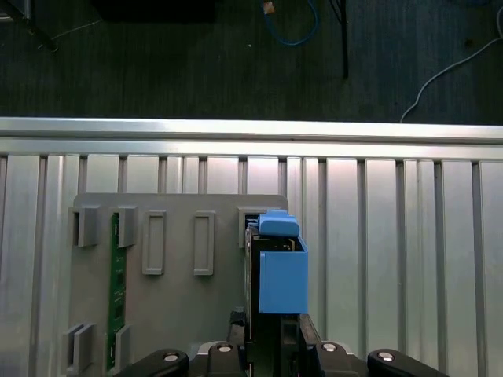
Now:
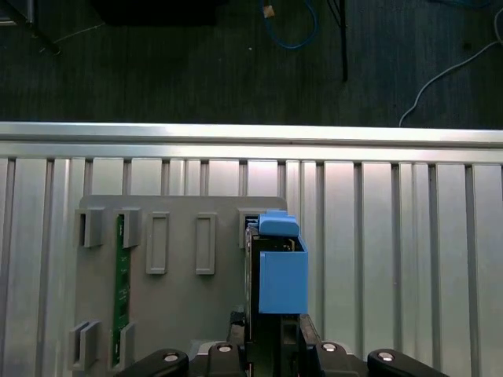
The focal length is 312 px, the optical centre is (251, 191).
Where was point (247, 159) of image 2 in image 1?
[247, 156]
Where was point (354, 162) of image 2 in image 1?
[358, 159]
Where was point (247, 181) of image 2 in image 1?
[247, 179]
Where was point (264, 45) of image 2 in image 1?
[264, 42]
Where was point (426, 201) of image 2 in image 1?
[431, 199]
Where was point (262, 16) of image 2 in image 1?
[262, 12]
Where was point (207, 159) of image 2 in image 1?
[206, 156]
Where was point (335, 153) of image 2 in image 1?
[338, 150]
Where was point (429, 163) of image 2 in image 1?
[435, 160]
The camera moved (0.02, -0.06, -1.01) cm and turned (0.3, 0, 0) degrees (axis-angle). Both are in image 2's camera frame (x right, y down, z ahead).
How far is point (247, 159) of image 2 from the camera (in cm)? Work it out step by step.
Same point in image 1: (247, 156)
Lens distortion: small
With the camera's turn undone = (247, 156) rotated by (-0.3, 0, 0) degrees = (247, 158)
Shift in y = 158 - 159 = -1 px, too small to triangulate
Depth ~ 32.1 cm
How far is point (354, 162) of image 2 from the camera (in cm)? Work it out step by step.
Same point in image 1: (358, 159)
Lens distortion: small
With the camera's turn undone = (358, 159) rotated by (-0.3, 0, 0) degrees = (358, 161)
Shift in x = 358 - 354 = 4 px, too small to triangulate
Depth ~ 32.6 cm
